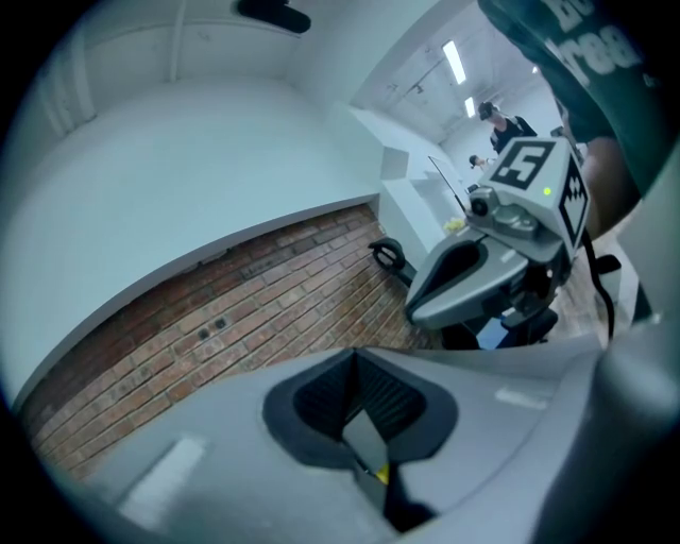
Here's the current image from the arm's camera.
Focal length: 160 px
Figure out whether point (x=352, y=196) or point (x=377, y=367) is nearer the camera.
[A] point (x=377, y=367)
[B] point (x=352, y=196)
A
Figure out whether point (x=204, y=201) or point (x=434, y=336) is nearer the camera.
[A] point (x=204, y=201)
[B] point (x=434, y=336)
A
Figure out whether point (x=240, y=202) or point (x=461, y=274) is nearer the camera.
[A] point (x=240, y=202)
[B] point (x=461, y=274)
B
How far into the scene is point (x=305, y=213), counting from the camera?
[A] 12.3 inches
[B] 5.8 inches
[C] 26.1 inches
C
